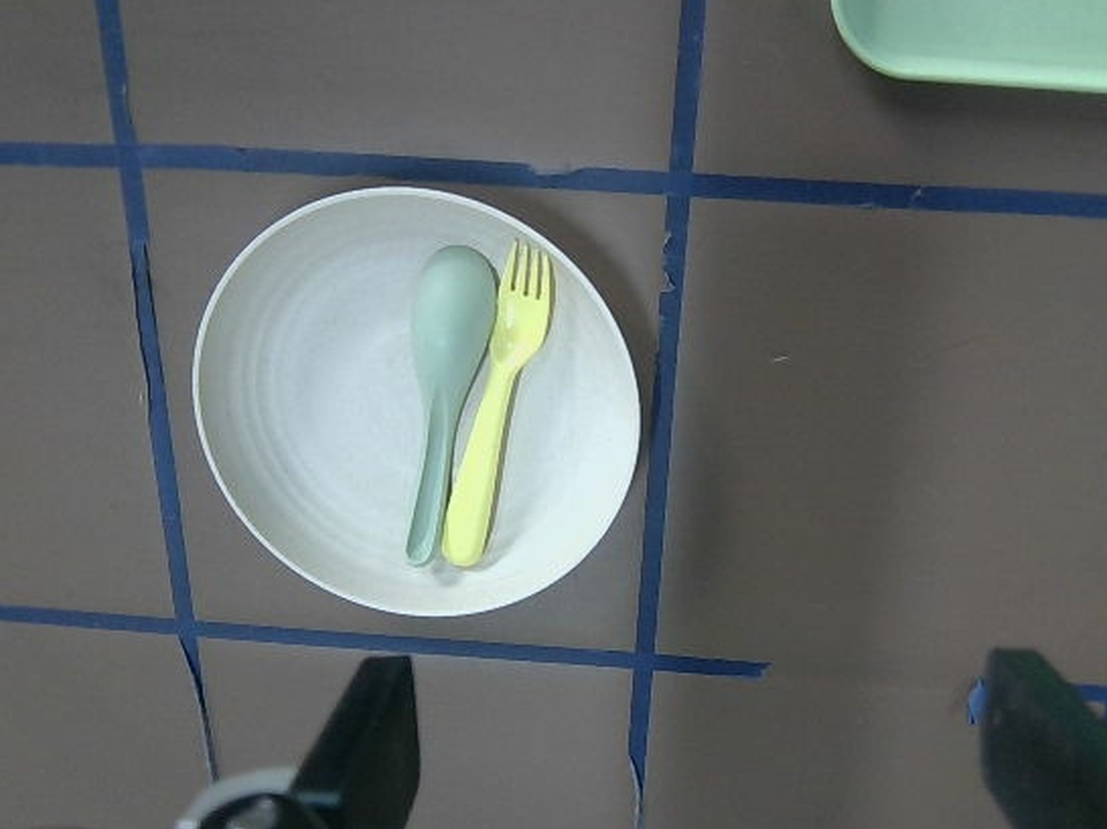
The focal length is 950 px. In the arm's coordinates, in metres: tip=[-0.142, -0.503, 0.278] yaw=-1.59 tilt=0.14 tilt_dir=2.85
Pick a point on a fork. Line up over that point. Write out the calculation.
Fork: pixel (524, 305)
Spot straight below the gripper: (690, 324)
Offset right in the image: about -0.071 m
Offset up in the image: about 0.012 m
Image right, in the arm's axes = (cos(yaw), sin(yaw)) = (cos(-1.59), sin(-1.59)) = (-0.019, -1.000)
Image up, in the arm's axes = (-sin(yaw), cos(yaw)) = (1.000, -0.019)
Move = offset right * image right + offset up * image up = -0.071 * (-0.019, -1.000) + 0.012 * (1.000, -0.019) = (0.013, 0.071) m
Target = tip + move = (-0.142, -0.503) + (0.013, 0.071) = (-0.129, -0.432) m
Distance to move = sqrt(0.013^2 + 0.071^2) = 0.072 m
Lined up to begin with (within 0.02 m)? 0.072 >= 0.02, so no
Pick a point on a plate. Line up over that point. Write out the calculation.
Plate: pixel (309, 408)
Spot straight below the gripper: (690, 324)
Offset right in the image: about -0.177 m
Offset up in the image: about -0.037 m
Image right, in the arm's axes = (cos(yaw), sin(yaw)) = (cos(-1.59), sin(-1.59)) = (-0.019, -1.000)
Image up, in the arm's axes = (-sin(yaw), cos(yaw)) = (1.000, -0.019)
Move = offset right * image right + offset up * image up = -0.177 * (-0.019, -1.000) + (-0.037) * (1.000, -0.019) = (-0.034, 0.178) m
Target = tip + move = (-0.142, -0.503) + (-0.034, 0.178) = (-0.176, -0.325) m
Distance to move = sqrt((-0.034)^2 + 0.178^2) = 0.181 m
Lined up to begin with (within 0.02 m)? 0.181 >= 0.02, so no
